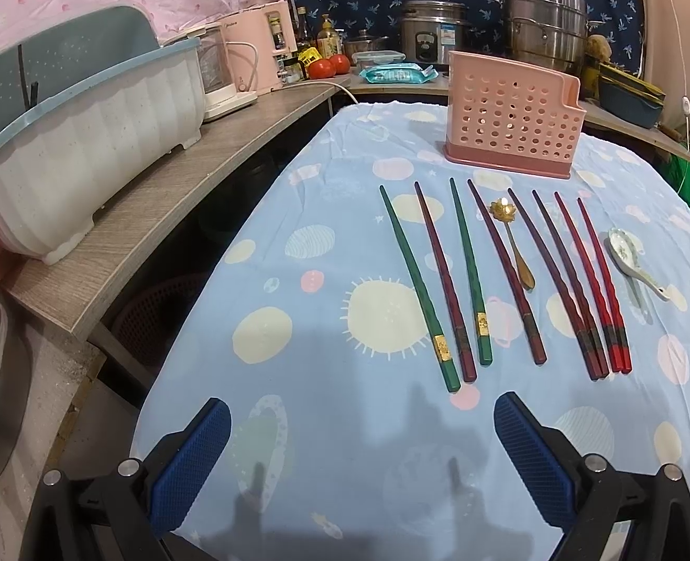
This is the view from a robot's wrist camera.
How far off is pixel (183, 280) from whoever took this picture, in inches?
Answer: approximately 23.6 inches
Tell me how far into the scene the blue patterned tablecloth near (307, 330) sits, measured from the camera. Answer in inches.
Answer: approximately 8.8 inches
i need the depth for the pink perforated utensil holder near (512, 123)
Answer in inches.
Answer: approximately 12.8 inches
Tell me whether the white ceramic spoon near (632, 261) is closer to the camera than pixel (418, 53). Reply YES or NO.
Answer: YES
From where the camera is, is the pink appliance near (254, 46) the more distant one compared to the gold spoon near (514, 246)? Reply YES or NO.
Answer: YES
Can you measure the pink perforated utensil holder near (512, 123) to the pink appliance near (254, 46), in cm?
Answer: approximately 61.9 centimeters
